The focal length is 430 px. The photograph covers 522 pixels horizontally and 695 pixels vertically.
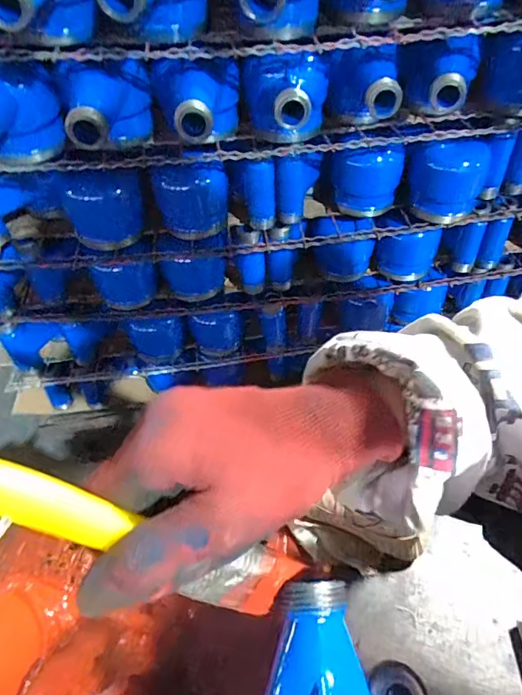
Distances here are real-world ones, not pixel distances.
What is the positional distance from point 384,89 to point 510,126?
18.4 cm

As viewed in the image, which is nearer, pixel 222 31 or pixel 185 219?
pixel 222 31

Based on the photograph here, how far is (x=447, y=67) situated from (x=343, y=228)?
20.8 centimetres

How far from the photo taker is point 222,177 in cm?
47.1

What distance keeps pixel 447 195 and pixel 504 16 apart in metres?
0.17

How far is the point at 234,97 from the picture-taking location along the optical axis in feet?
1.35

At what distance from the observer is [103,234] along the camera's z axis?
1.644ft

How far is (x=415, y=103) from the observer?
1.466 feet

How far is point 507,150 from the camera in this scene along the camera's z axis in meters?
0.48

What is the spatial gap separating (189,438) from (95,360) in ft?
1.66

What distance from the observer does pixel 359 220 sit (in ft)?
1.76

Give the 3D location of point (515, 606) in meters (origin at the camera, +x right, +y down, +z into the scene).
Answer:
(0.345, 0.349, 0.599)

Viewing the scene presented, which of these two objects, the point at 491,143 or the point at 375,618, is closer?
the point at 491,143

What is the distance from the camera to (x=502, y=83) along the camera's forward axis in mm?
455

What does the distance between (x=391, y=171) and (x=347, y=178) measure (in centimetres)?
5.3

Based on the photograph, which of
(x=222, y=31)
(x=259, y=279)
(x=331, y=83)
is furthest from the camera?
(x=259, y=279)

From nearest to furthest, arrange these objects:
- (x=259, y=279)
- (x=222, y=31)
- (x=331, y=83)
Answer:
(x=222, y=31) < (x=331, y=83) < (x=259, y=279)

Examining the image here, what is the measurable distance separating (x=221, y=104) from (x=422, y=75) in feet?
0.67

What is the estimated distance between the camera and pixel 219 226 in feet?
1.68

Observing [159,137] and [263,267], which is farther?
[263,267]

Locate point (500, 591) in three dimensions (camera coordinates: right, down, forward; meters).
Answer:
(0.331, 0.335, 0.609)

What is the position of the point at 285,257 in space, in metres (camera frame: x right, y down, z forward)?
(0.032, -0.117, 0.553)

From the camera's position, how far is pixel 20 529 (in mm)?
571
